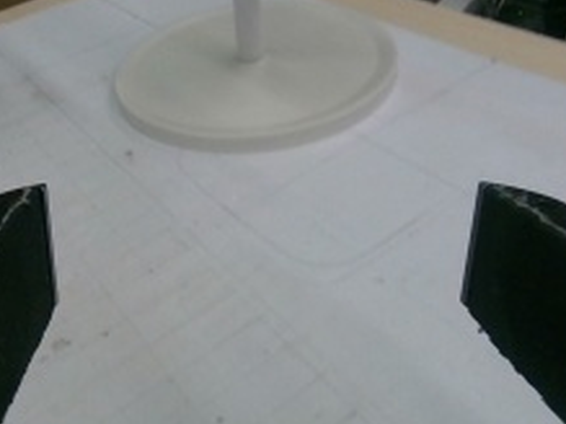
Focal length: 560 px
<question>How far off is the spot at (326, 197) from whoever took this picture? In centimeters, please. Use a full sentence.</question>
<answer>Relative to the camera, the spot at (326, 197) sits at a depth of 31.0 cm.</answer>
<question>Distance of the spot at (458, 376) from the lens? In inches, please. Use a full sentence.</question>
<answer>The distance from the camera to the spot at (458, 376) is 9.0 in.</answer>
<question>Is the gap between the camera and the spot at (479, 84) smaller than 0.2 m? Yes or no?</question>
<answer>no</answer>
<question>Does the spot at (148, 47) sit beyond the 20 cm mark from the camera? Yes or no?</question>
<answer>yes</answer>
